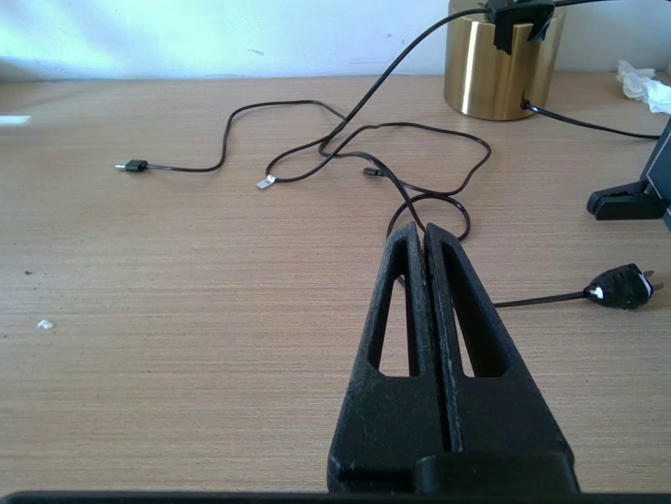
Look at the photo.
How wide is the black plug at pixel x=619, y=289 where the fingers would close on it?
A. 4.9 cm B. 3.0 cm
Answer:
B.
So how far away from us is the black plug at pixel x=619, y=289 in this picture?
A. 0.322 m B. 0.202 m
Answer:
A.
